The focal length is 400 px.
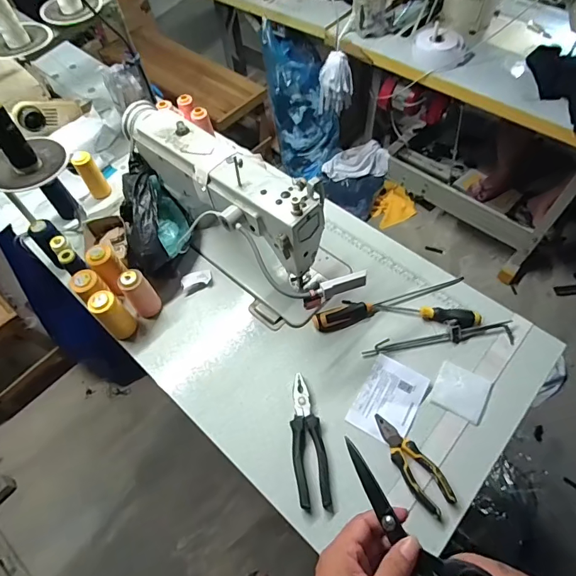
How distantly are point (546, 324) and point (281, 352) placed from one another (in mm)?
1262

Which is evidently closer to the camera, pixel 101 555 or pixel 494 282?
pixel 101 555

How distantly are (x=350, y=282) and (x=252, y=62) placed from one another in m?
1.993

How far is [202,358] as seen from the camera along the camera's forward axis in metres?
0.740

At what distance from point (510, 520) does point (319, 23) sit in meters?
1.527

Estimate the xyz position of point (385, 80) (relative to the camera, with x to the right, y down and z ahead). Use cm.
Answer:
(33.1, -70.8, 136.2)

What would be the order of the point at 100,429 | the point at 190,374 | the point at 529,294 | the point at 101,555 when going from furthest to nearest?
1. the point at 529,294
2. the point at 100,429
3. the point at 101,555
4. the point at 190,374

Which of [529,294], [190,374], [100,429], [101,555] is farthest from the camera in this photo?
[529,294]

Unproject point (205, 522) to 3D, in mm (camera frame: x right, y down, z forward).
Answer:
(-260, 739, 1258)

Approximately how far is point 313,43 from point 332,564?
5.245ft

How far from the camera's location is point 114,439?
1.369 m

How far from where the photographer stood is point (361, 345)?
0.728 metres

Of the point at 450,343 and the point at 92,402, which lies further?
the point at 92,402

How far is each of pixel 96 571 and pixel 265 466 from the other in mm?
932

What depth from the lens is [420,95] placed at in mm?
1267

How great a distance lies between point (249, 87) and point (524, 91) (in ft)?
3.625

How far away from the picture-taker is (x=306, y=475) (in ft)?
2.017

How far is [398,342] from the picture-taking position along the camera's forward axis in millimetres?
718

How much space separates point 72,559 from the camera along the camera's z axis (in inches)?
46.32

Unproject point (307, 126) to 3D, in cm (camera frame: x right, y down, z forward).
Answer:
(7.9, -64.3, 158.8)

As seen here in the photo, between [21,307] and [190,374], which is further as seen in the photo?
[21,307]

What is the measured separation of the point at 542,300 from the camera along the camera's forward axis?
153.8 cm

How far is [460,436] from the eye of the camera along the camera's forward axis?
2.109ft
